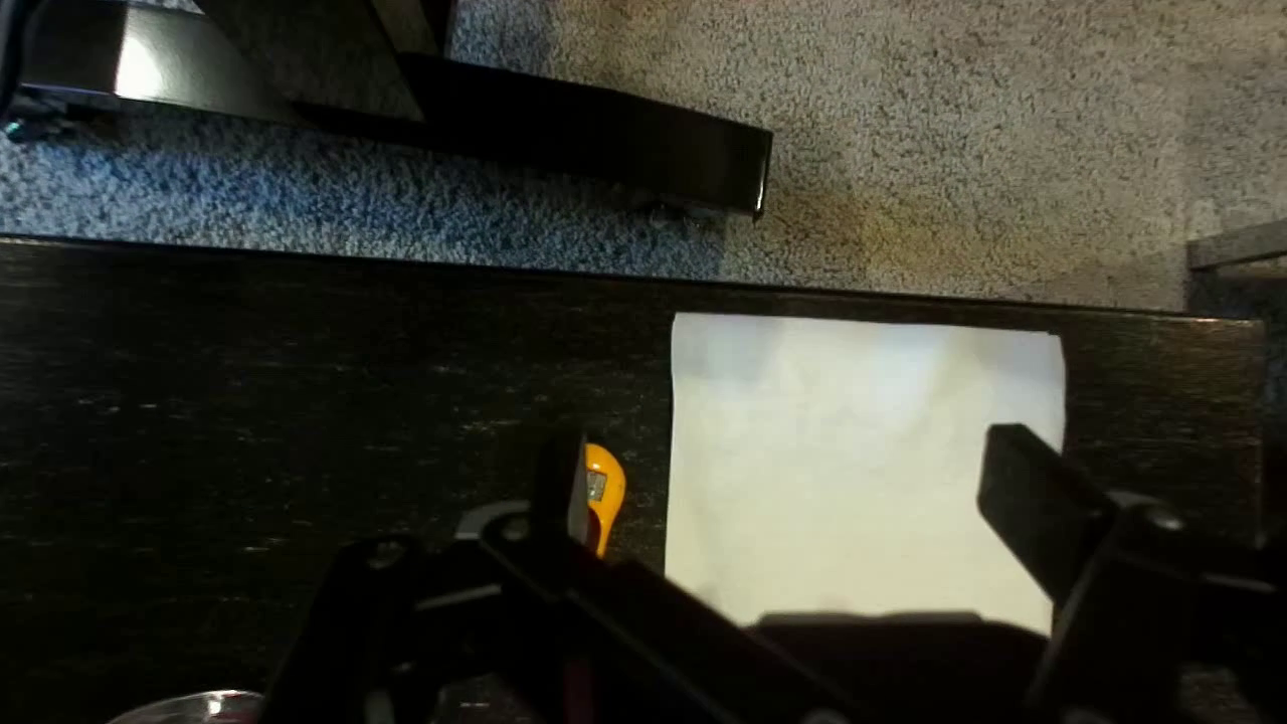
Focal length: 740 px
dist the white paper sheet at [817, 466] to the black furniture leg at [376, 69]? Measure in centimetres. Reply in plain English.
~35.4 cm
